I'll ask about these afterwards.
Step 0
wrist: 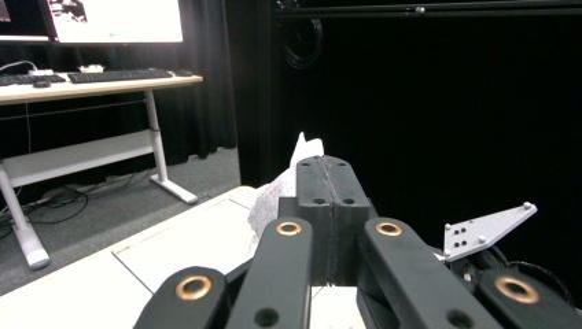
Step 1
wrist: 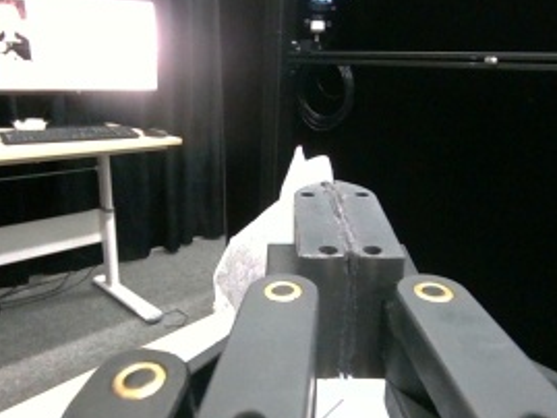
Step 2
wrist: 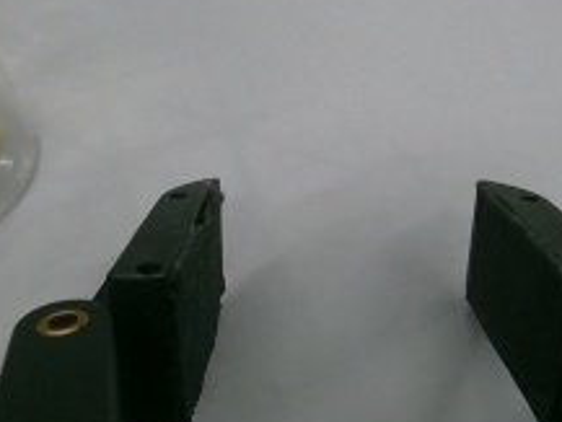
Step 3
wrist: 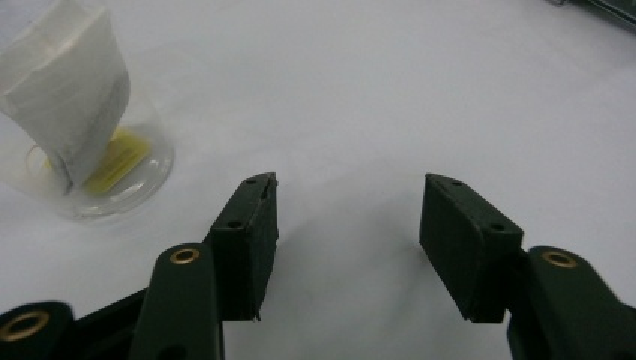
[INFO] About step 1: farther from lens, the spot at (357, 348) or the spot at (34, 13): the spot at (34, 13)
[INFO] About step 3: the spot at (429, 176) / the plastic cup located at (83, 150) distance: 10 cm
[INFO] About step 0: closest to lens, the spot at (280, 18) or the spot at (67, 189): the spot at (280, 18)
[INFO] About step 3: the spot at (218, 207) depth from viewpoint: 12 cm
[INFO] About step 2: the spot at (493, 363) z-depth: 11 cm
